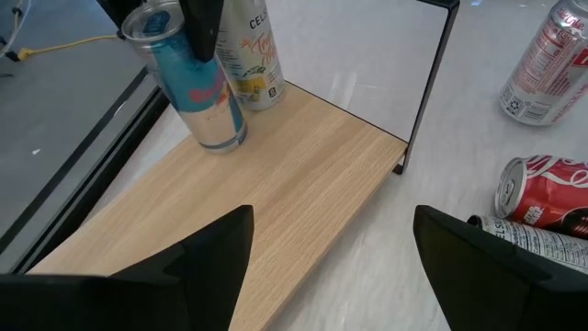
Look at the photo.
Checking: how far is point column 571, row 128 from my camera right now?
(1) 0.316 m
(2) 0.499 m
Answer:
(1) 0.316 m
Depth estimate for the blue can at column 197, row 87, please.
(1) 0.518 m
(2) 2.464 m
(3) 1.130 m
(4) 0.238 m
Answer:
(4) 0.238 m
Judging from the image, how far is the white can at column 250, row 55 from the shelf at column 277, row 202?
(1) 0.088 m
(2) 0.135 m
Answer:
(2) 0.135 m
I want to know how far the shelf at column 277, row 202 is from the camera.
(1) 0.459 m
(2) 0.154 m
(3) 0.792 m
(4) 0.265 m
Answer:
(4) 0.265 m
